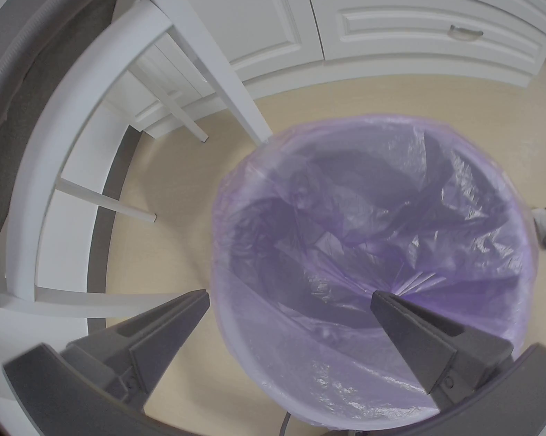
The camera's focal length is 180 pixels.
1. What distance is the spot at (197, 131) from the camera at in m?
Roughly 0.518 m.
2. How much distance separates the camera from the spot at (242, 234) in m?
The depth is 0.139 m.
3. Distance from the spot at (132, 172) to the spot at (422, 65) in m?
Best guess: 1.232 m.
